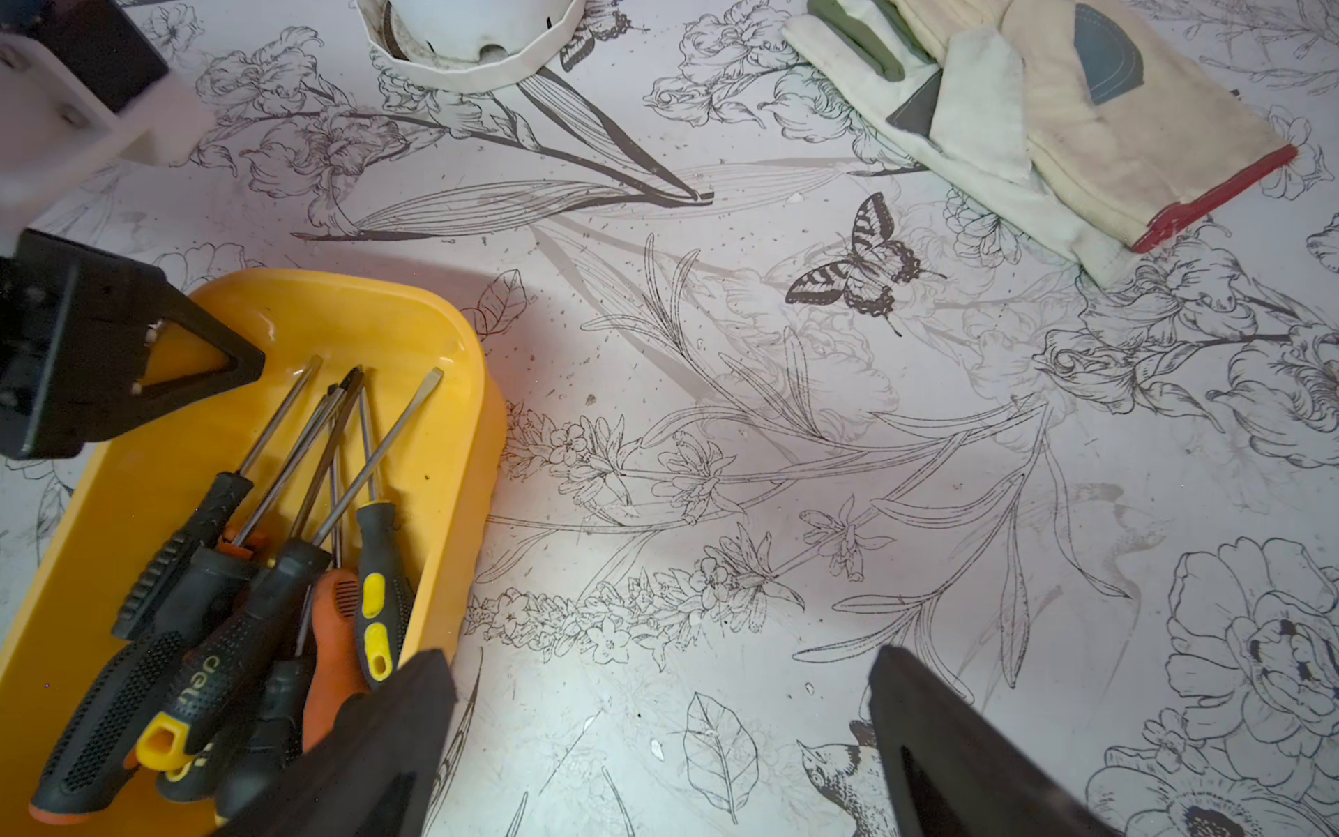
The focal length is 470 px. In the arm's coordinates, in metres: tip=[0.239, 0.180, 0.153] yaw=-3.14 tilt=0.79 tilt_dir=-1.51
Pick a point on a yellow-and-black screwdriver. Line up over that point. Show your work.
Yellow-and-black screwdriver: pixel (225, 667)
Spot straight below the gripper: (678, 620)
Error right in the picture ≈ -0.186 m
Error up in the picture ≈ -0.016 m
Picture right, in the arm's axes = (cos(yaw), sin(yaw)) = (cos(-3.14), sin(-3.14)) = (-1.000, -0.002)
Picture up, in the arm's axes = (-sin(yaw), cos(yaw)) = (0.002, -1.000)
Move = error right · picture right + error up · picture up = -0.186 · (-1.000, -0.002) + (-0.016) · (0.002, -1.000) = (0.186, 0.016) m
Goal = tip + move = (0.239, 0.180) + (0.186, 0.016) = (0.425, 0.196) m
Length of the move = √(0.186² + 0.016²) = 0.187 m
Lined up before moving (within 0.02 m)? 0.187 ≥ 0.02, so no
